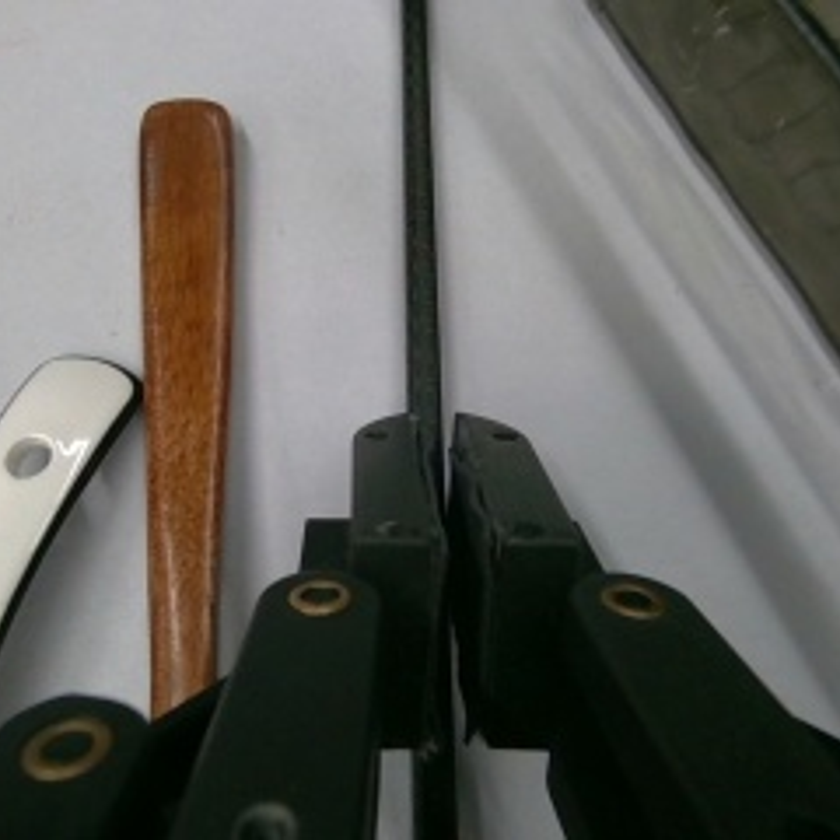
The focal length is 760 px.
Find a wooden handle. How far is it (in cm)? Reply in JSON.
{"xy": [183, 127], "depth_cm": 12.7}
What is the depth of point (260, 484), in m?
0.114
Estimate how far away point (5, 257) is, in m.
0.127
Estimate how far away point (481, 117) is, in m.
0.133
